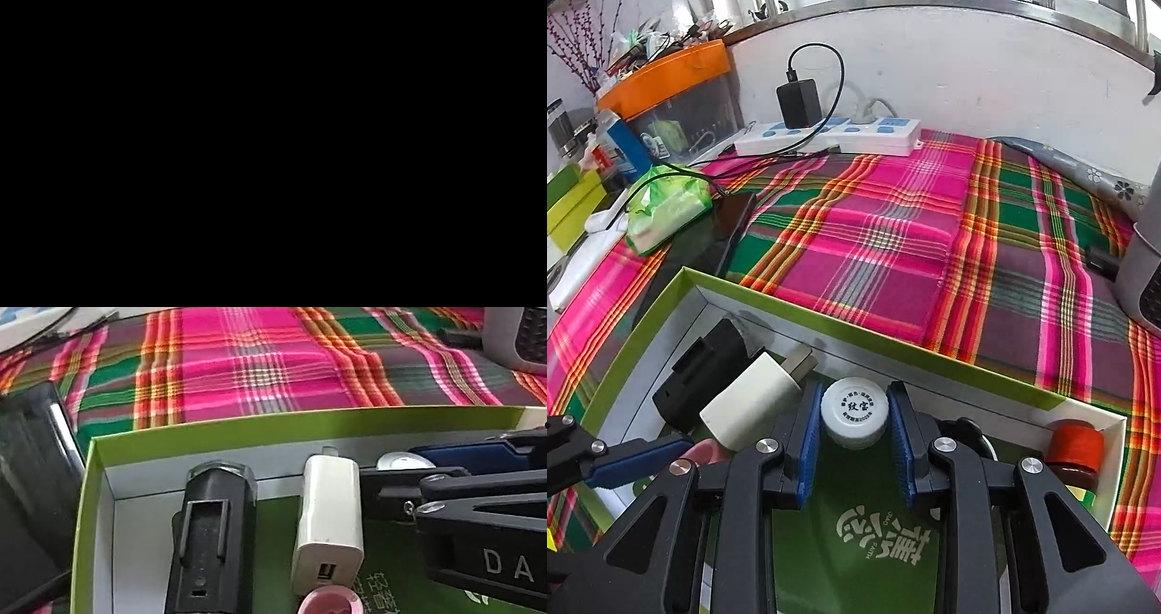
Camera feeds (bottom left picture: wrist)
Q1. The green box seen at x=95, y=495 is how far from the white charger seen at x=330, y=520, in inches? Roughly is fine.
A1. 3

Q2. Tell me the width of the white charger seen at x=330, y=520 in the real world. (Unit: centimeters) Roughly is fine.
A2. 2

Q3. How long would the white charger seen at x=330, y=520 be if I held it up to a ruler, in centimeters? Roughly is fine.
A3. 4

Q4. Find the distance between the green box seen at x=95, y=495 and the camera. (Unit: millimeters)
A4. 132

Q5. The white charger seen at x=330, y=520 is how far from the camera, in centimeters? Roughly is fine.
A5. 13

